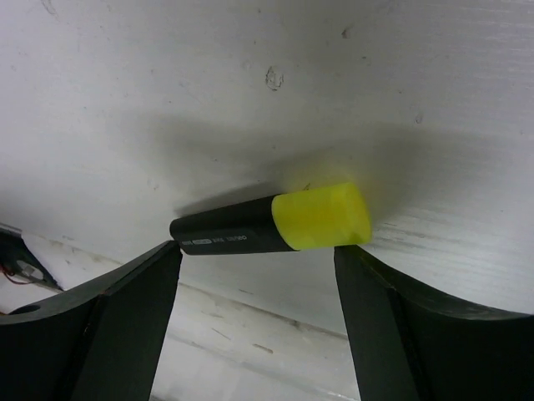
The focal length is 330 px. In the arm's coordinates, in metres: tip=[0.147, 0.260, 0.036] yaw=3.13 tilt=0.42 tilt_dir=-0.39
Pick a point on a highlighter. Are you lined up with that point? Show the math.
Highlighter: at (267, 225)
Spot straight below the gripper: (257, 245)
Gap right in the image ≈ 0.006 m
Gap up in the image ≈ 0.017 m
Image right, in the arm's axes = (cos(yaw), sin(yaw)) = (cos(3.13), sin(3.13)) = (-1.000, 0.012)
Image up, in the arm's axes = (-sin(yaw), cos(yaw)) = (-0.012, -1.000)
Move = gap right × image right + gap up × image up = 0.006 × (-1.000, 0.012) + 0.017 × (-0.012, -1.000) = (-0.006, -0.017) m
Goal = tip + move = (0.147, 0.260) + (-0.006, -0.017) = (0.141, 0.243) m
Length of the move = √((-0.006)² + (-0.017)²) = 0.018 m
Lined up (within 0.02 m)? 0.018 < 0.02, so yes
